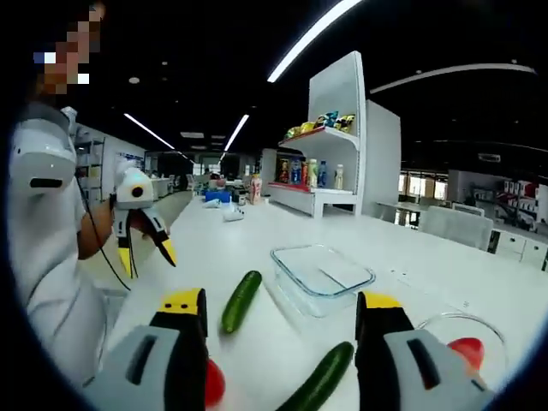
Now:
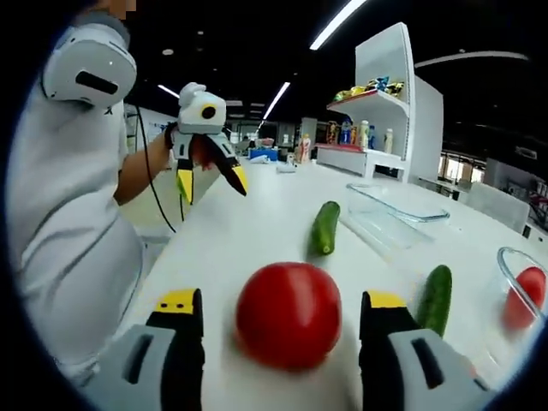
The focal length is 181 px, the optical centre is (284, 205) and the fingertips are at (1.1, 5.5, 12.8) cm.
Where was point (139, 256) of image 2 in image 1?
[104, 311]
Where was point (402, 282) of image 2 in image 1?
[303, 357]
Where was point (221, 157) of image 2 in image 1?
[153, 231]
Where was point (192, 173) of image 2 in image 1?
[130, 249]
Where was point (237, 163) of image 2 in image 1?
[167, 236]
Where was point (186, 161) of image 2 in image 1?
[124, 239]
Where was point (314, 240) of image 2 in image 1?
[223, 319]
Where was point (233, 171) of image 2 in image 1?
[163, 245]
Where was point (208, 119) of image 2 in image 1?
[138, 197]
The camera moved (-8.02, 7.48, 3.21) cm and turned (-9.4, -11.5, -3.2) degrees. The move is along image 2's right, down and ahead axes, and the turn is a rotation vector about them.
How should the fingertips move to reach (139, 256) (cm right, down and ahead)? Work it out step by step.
In image 1: (104, 311)
Lens distortion: too large to triangulate
Estimated depth ≈ 20.1 cm
Right of the camera ≈ -21.9 cm
Down from the camera ≈ 7.7 cm
From the fingertips = (right, down, depth) − fingertips = (-21.9, 7.7, 20.1) − (1.1, 5.5, 12.8) = (-23.0, 2.2, 7.3) cm
Is that point where the fingertips would close? no
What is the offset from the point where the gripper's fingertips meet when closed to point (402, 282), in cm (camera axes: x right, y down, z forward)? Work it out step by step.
In image 1: (303, 357)
Lens distortion: too large to triangulate
Estimated depth ≈ 15.8 cm
Right of the camera ≈ 13.3 cm
Down from the camera ≈ 8.6 cm
From the fingertips = (right, down, depth) − fingertips = (13.3, 8.6, 15.8) − (1.1, 5.5, 12.8) = (12.2, 3.1, 3.0) cm
Is that point where the fingertips would close? no
